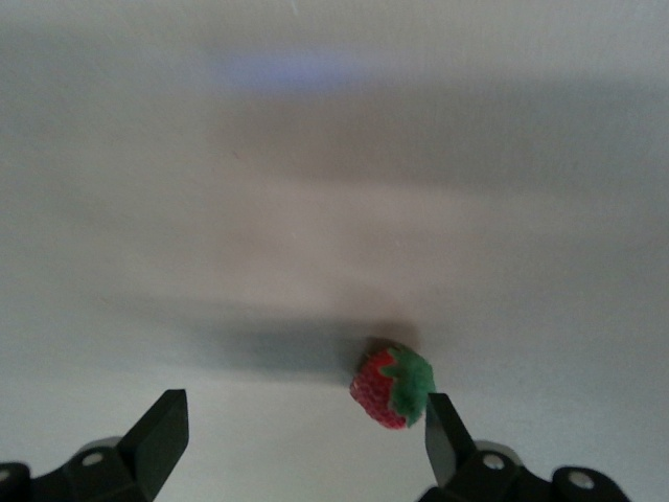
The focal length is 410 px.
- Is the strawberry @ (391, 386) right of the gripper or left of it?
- Right.
